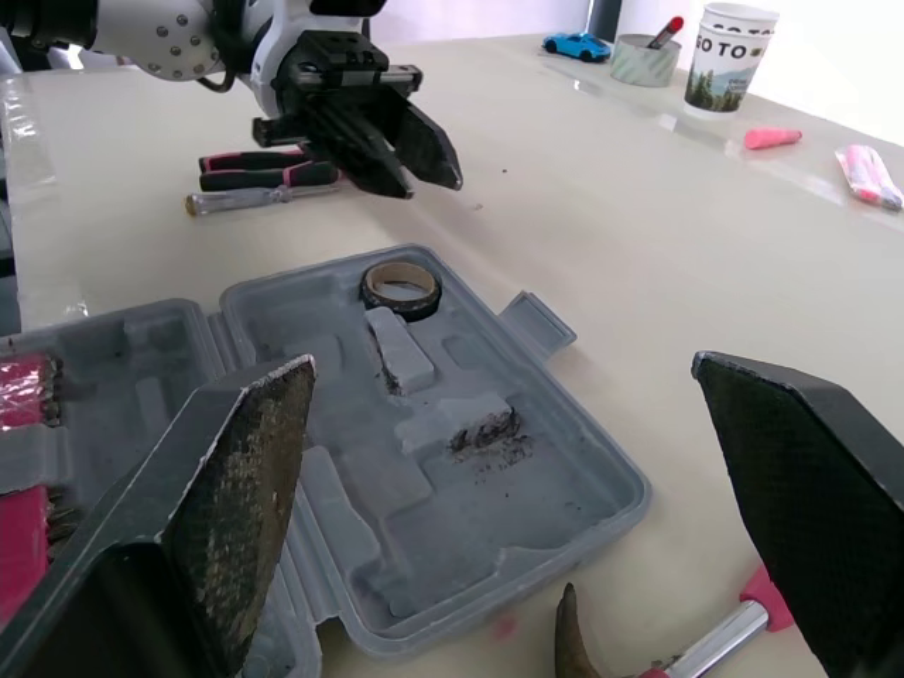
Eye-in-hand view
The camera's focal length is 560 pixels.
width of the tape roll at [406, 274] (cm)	4.2
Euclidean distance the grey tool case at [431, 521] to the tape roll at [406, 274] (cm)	14.9
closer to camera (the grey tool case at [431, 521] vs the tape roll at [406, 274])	grey tool case
